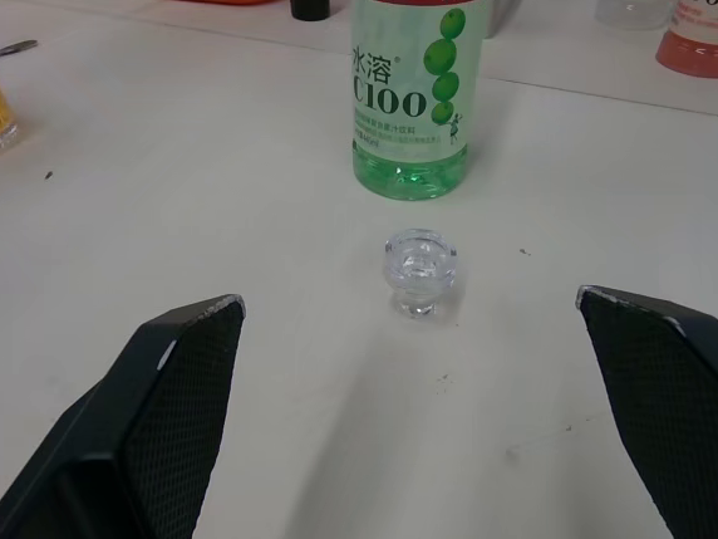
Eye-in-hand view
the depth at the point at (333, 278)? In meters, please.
0.214 meters
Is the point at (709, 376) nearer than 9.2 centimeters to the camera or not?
yes
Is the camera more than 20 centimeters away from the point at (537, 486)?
no
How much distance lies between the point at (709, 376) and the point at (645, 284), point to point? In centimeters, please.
16.2 centimeters
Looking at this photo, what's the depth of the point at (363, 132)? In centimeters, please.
24.8 centimeters
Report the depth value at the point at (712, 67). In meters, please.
0.357 meters
